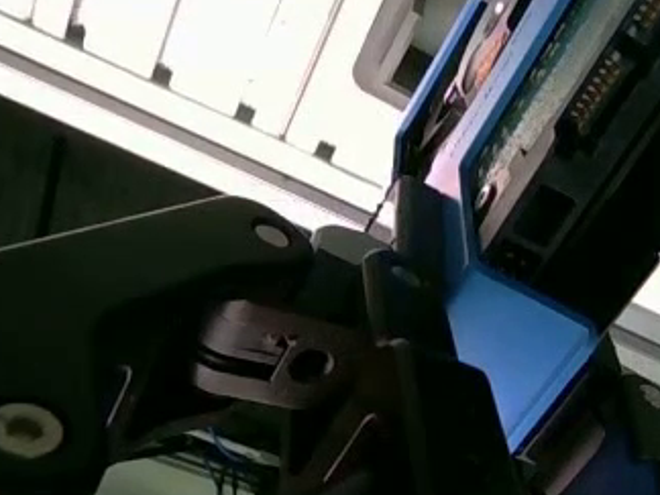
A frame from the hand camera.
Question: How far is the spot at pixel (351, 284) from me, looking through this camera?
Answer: 0.117 m

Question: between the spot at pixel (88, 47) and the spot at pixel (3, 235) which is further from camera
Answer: the spot at pixel (3, 235)

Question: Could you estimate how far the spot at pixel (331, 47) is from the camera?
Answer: 0.367 m

